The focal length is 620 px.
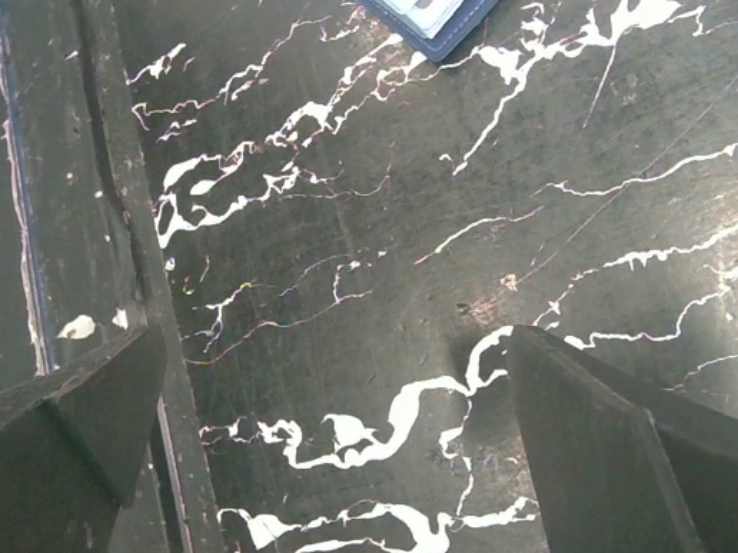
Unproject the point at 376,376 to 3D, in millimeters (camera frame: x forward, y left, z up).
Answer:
(256, -3, -41)

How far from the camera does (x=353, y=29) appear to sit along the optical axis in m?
0.27

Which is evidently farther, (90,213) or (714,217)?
(90,213)

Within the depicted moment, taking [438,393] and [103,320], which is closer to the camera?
[438,393]

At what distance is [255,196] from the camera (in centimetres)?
29.1

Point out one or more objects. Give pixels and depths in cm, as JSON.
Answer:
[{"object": "table", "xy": [737, 125], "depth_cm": 20.5}]

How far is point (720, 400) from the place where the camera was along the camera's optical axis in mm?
202

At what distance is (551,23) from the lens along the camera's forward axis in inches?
9.26

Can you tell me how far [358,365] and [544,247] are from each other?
89 mm

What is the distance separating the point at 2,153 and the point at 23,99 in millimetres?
37

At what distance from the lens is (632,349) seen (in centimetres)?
21.4

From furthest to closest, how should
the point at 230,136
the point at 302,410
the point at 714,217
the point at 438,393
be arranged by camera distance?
1. the point at 230,136
2. the point at 302,410
3. the point at 438,393
4. the point at 714,217

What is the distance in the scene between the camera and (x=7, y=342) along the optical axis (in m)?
0.36

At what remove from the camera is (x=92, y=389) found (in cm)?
10.5

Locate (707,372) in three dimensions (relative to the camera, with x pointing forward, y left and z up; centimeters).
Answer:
(20.4, -10.9, -3.1)

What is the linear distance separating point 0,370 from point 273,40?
0.26m

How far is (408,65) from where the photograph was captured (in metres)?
0.26

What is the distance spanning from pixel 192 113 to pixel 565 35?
0.18 metres
